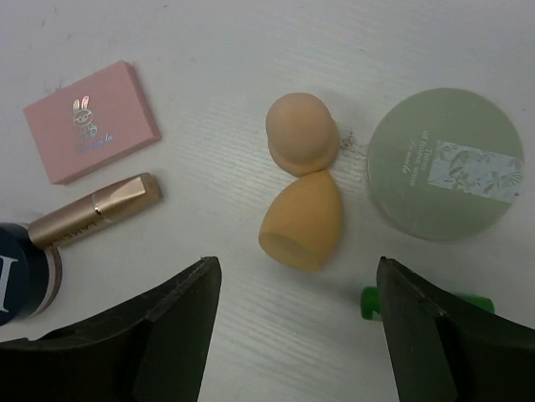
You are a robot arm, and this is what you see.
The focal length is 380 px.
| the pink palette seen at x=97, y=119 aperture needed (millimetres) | 54 |
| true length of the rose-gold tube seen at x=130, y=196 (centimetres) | 8.2 |
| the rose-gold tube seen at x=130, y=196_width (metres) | 0.021 |
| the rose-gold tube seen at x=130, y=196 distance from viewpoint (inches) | 8.5 |
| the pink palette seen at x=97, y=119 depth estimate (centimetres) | 22.8 |
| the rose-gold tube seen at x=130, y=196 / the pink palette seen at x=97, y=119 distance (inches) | 2.2 |
